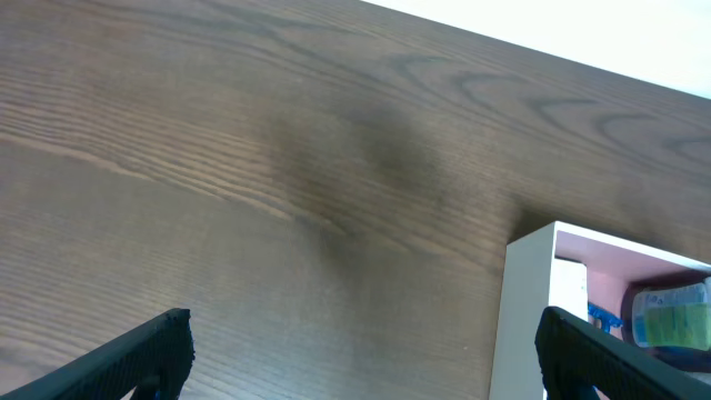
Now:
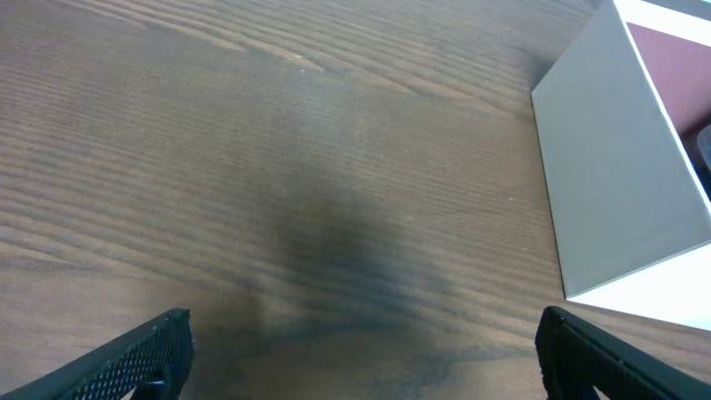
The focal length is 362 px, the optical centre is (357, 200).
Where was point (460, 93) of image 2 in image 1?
[447, 250]
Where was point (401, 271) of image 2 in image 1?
out of view
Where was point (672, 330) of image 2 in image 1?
out of view
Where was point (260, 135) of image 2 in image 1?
[298, 297]
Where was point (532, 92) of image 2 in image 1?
[507, 245]
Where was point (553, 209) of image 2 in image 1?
[493, 361]
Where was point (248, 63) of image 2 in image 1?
[293, 232]
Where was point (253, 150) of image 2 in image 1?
[294, 310]
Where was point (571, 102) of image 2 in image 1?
[519, 287]
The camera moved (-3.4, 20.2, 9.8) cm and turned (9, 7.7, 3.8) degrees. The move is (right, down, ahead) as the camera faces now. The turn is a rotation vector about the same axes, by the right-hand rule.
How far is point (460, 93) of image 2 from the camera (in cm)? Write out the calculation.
Match in image 1: (447, 250)
Lens distortion: small
With the camera's turn undone = (447, 250) rotated by (-9, -7.7, -3.8) degrees = (404, 303)
Parallax in y = 303 - 93 = 210 px
Pixels from centre = 303 - 200 = 103 px
Depth = (focal length × move down - pixels from centre × move ahead) / parallax = (362 × 20.2 - 103 × 9.8) / 210 = (7312.4 - 1009.4) / 210 = 6303 / 210 = 30.0 cm
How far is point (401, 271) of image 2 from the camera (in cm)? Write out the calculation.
Match in image 1: out of view, so can't triangulate
Depth ≈ 20.9 cm
